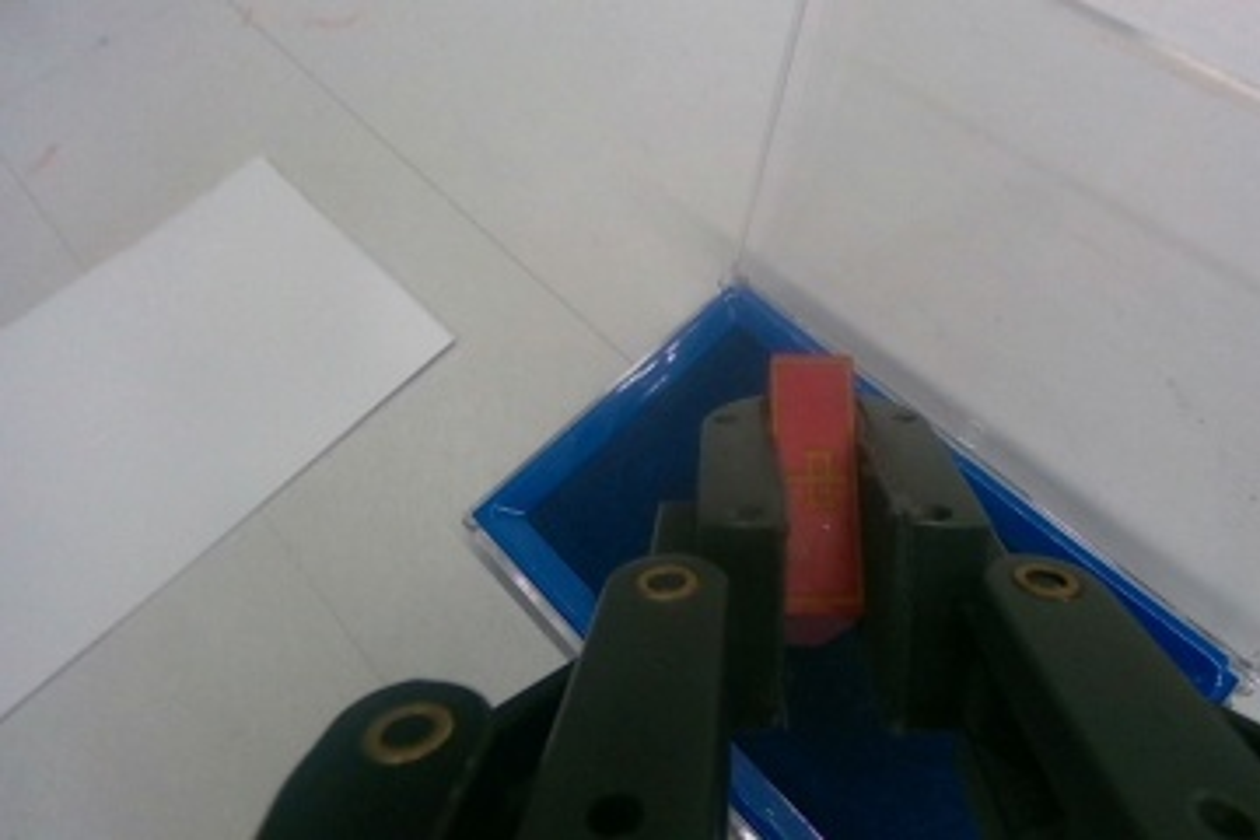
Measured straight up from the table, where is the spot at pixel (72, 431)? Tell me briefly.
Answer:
Relative to the table, the height of the spot at pixel (72, 431) is 0.0 cm.
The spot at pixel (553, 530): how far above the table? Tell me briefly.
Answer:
Measured up from the table, the spot at pixel (553, 530) is at 1.6 cm.
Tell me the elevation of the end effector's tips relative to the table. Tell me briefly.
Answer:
The fingertips are 6.4 cm off the table.
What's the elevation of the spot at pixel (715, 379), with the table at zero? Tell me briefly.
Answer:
Relative to the table, the height of the spot at pixel (715, 379) is 1.5 cm.
